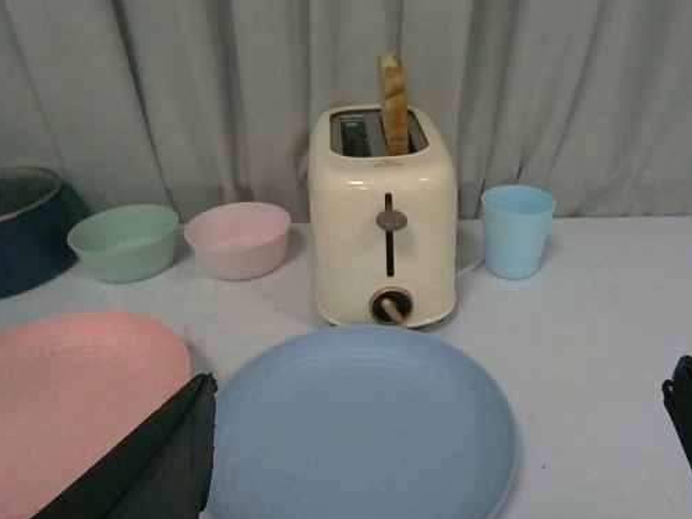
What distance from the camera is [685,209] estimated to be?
0.71m

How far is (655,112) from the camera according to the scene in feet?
2.02

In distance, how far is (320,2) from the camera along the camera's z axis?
55.8cm

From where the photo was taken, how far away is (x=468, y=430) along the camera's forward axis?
41.6 centimetres

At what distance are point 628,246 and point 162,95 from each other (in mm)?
575

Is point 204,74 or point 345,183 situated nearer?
point 345,183

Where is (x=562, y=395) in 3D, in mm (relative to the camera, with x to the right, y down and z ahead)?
(179, 112, 449)

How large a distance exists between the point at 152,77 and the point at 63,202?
0.588 ft

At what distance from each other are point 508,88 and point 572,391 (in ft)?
1.09

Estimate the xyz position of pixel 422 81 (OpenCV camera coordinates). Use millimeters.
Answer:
(83, -192, 594)

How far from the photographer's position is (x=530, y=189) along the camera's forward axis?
61.2cm

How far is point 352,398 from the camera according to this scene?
0.46m

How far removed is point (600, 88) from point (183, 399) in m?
0.64

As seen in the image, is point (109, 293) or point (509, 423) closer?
point (509, 423)

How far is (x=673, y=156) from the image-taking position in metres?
0.65

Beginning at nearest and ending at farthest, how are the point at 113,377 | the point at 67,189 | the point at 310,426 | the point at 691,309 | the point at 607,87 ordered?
the point at 310,426
the point at 113,377
the point at 691,309
the point at 607,87
the point at 67,189

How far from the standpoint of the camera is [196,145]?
26.38 inches

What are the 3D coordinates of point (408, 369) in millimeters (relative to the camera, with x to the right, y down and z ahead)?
(54, 94, 476)

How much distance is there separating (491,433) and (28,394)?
381 millimetres

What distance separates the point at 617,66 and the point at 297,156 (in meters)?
0.38

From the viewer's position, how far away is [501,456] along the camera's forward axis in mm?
383

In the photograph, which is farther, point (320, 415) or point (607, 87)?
point (607, 87)

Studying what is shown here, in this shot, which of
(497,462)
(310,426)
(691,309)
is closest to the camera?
(497,462)
